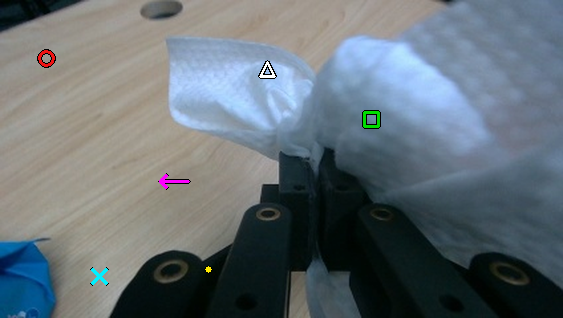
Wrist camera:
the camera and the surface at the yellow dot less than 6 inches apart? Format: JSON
{"answer": true}
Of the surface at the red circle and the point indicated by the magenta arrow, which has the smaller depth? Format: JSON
{"answer": "point indicated by the magenta arrow"}
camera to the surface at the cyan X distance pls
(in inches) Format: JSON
{"answer_in": 6.7}
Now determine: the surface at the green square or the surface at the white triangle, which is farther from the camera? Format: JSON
{"answer": "surface at the white triangle"}
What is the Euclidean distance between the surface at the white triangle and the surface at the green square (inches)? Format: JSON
{"answer_in": 1.9}
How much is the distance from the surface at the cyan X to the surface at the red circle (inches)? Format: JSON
{"answer_in": 9.5}
